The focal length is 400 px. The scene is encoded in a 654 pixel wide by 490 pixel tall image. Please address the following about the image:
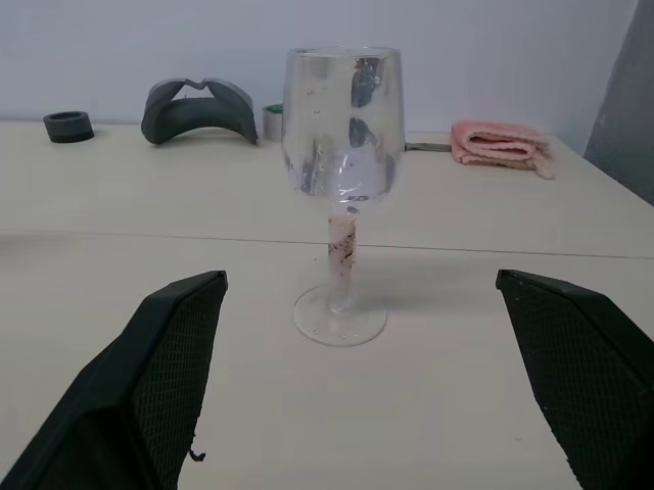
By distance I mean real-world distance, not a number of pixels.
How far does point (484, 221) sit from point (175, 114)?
0.462 meters

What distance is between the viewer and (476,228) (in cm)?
41.5

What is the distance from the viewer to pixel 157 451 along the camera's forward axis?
0.064 metres

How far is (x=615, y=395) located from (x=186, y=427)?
0.074m

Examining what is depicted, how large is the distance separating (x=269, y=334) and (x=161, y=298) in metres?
0.205

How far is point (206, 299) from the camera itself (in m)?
0.088

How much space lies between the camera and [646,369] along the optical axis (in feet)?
0.200

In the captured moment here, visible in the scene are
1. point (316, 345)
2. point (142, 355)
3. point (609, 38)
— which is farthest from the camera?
point (609, 38)

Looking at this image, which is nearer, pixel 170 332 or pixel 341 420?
pixel 170 332

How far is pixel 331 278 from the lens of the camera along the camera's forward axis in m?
0.290

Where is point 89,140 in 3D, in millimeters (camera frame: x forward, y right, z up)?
(636, -370, 172)

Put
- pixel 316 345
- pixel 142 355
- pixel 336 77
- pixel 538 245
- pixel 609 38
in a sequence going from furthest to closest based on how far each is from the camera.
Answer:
pixel 609 38 → pixel 538 245 → pixel 316 345 → pixel 336 77 → pixel 142 355

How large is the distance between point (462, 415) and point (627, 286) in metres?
0.217

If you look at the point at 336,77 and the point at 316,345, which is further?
the point at 316,345

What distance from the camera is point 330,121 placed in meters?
0.209

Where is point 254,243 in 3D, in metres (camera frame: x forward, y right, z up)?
(0.382, -0.062, 0.004)

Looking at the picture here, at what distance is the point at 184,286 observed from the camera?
86mm

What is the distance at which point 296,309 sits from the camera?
0.298m

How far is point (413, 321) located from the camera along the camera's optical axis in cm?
29.0

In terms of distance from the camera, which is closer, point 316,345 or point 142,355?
point 142,355

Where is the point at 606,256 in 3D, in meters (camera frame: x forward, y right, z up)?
(0.370, 0.267, -0.008)

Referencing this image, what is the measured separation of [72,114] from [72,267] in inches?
17.05

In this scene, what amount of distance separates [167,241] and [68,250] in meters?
0.087
